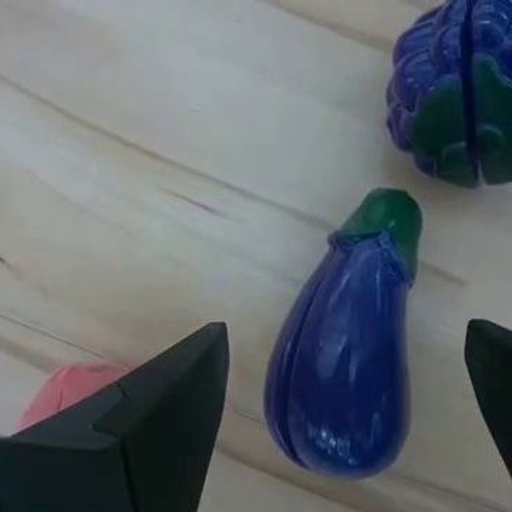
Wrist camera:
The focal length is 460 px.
[INFO] lateral move to align with the purple eggplant at pixel (339, 361): left by 3 millimeters
